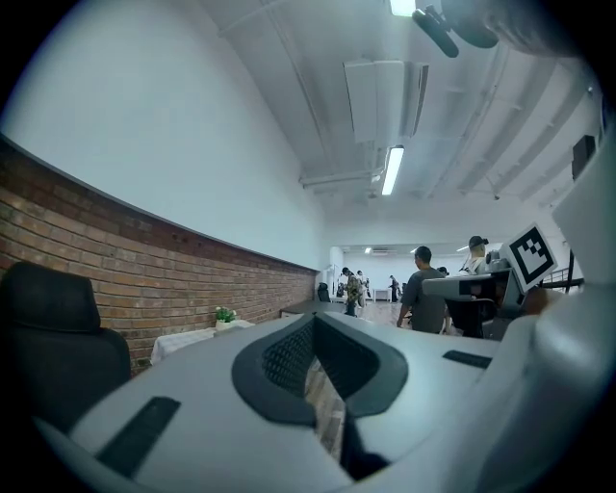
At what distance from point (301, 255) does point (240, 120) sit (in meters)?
1.939

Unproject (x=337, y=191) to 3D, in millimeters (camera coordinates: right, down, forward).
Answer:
(593, -1174, 3073)

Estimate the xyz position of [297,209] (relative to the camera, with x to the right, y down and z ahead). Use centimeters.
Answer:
(-19.6, -54.6, 223.1)

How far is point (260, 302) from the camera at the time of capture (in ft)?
5.018

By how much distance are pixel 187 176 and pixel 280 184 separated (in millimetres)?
1173

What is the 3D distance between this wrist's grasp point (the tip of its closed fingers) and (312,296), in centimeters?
345.8

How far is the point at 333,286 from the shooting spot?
4099 mm

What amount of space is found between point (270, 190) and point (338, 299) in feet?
9.797

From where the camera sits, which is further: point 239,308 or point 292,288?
point 292,288

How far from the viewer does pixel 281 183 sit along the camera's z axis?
1.727 metres

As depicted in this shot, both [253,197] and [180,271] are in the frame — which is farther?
[253,197]

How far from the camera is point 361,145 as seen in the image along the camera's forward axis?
6.655ft

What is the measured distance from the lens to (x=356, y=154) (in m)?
2.224

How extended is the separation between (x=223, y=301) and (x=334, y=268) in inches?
139.47

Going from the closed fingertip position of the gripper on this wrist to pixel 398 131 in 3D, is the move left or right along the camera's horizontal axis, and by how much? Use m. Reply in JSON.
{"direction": "right", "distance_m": 0.978}

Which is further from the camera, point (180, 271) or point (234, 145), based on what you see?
point (234, 145)

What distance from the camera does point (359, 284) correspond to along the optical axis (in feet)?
12.083

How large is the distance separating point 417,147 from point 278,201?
2.465 meters

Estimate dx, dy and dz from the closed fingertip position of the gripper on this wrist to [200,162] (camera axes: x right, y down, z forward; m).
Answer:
(-0.700, -0.572, 0.608)

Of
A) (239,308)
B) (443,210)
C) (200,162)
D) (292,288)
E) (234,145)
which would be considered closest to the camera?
(200,162)

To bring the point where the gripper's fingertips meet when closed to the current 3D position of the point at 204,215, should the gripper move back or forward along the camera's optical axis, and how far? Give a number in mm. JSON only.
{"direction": "forward", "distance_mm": 678}

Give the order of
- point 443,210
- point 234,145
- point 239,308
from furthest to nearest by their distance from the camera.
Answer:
point 443,210, point 239,308, point 234,145

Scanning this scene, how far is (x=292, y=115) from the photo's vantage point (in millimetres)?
1454

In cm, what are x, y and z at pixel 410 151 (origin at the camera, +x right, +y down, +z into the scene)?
(173.3, -160.9, 197.8)

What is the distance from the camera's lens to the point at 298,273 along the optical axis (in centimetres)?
262.5

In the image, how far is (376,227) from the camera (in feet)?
11.385

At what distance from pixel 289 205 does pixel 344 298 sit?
2.752 meters
